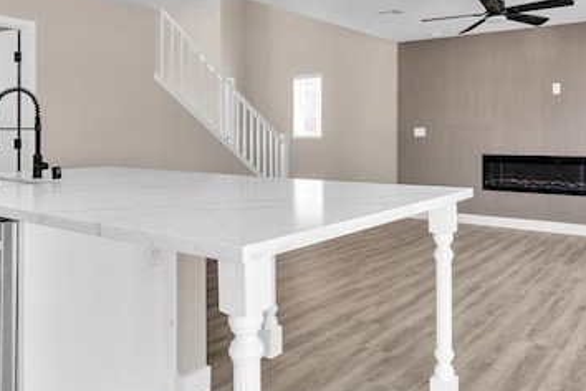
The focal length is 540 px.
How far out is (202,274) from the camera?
243cm

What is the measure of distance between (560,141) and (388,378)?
4.49 metres

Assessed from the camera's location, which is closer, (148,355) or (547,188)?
(148,355)

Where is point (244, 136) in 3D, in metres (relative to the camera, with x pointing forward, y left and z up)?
(7.60, 0.65, 0.83)

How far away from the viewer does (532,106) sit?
19.9ft

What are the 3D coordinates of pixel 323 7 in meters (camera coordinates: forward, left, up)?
(5.17, -0.31, 1.85)

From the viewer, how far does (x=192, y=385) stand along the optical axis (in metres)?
2.42

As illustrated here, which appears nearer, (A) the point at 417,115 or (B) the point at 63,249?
(B) the point at 63,249

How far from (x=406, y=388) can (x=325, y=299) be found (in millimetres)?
1383

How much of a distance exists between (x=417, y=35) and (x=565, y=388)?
514 centimetres

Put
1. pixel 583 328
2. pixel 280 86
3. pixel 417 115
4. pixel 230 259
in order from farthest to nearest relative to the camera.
pixel 280 86
pixel 417 115
pixel 583 328
pixel 230 259

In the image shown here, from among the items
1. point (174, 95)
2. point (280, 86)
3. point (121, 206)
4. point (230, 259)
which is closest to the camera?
point (230, 259)

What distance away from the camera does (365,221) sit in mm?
1525

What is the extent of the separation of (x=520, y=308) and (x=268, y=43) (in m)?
6.74

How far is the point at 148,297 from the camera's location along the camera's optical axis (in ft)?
7.36

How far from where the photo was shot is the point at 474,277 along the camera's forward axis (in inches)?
167

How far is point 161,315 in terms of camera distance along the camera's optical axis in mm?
2291

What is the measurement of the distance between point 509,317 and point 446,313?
1356mm

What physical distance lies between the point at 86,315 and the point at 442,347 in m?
1.34

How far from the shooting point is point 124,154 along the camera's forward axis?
218 inches

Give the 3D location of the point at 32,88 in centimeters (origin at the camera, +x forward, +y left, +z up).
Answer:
(487, 218, 93)

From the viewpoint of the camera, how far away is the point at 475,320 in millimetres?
3251

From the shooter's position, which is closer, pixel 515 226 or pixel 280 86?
pixel 515 226
